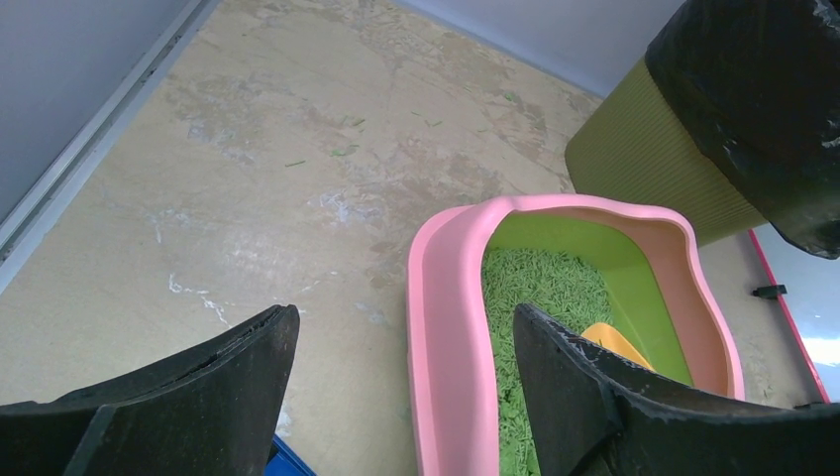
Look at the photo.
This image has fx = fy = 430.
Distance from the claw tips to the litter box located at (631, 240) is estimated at 34.9cm.
